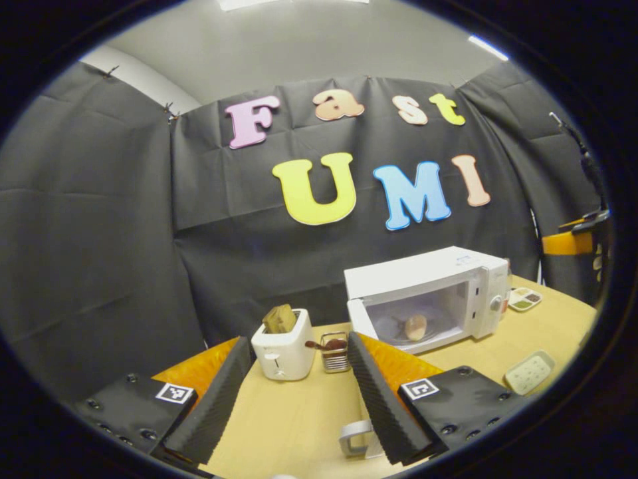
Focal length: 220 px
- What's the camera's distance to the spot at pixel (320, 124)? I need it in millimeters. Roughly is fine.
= 946
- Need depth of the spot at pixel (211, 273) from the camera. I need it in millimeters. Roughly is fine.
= 803
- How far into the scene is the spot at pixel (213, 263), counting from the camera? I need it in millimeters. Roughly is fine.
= 811
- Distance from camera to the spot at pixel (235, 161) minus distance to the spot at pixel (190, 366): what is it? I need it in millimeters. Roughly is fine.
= 804
